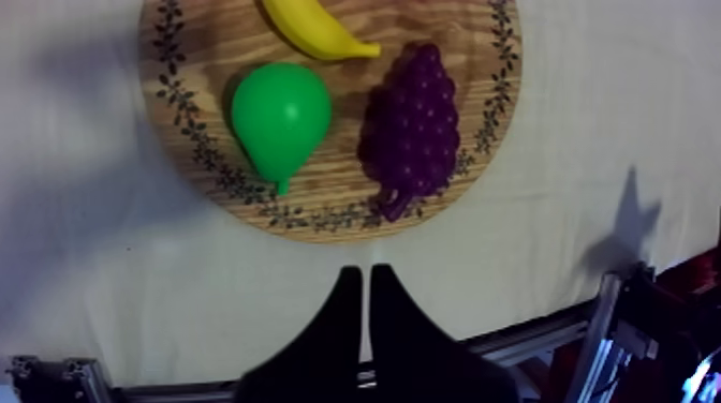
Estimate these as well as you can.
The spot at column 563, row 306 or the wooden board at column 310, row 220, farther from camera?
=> The spot at column 563, row 306 lies farther out.
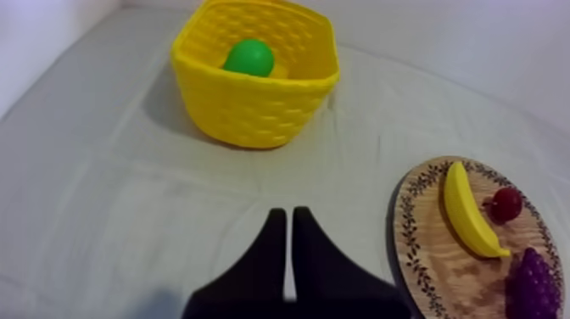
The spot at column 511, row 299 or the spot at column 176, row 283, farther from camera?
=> The spot at column 511, row 299 lies farther out.
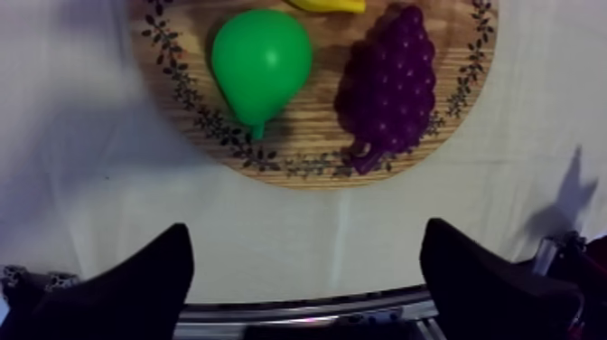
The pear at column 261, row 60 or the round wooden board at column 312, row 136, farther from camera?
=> The round wooden board lies farther out.
